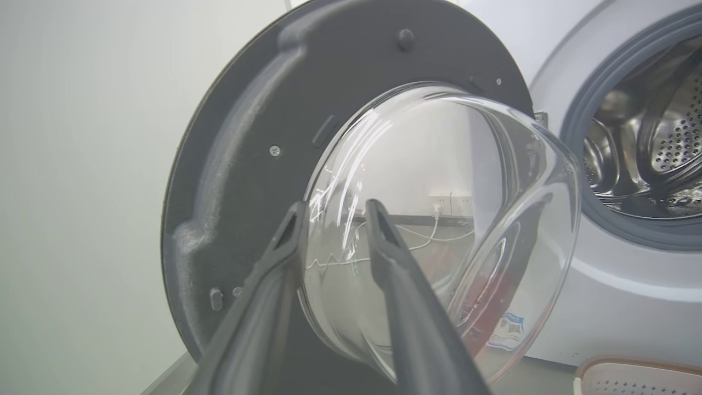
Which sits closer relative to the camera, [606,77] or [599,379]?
[606,77]

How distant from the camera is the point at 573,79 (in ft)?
1.215

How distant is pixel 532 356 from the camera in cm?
55.2

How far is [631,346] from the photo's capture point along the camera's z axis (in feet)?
1.457

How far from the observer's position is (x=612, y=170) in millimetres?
404

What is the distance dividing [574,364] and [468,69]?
0.631 meters

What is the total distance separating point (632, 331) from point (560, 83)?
447 millimetres

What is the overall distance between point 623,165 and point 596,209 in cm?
7.7

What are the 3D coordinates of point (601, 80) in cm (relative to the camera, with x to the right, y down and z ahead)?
(35.4, -15.4, 35.6)

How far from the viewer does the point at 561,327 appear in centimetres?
49.6

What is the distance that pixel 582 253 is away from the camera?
0.445 meters

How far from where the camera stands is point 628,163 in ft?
1.292

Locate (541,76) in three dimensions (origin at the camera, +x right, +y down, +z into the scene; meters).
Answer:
(0.282, -0.167, 0.381)

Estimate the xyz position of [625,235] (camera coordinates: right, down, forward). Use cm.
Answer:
(44.4, 7.1, 40.6)

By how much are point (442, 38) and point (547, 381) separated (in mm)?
690

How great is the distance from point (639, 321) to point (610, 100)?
0.378 metres

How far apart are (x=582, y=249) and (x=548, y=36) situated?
1.148ft

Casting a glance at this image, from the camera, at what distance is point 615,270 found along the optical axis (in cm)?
43.0

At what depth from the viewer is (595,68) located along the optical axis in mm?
354
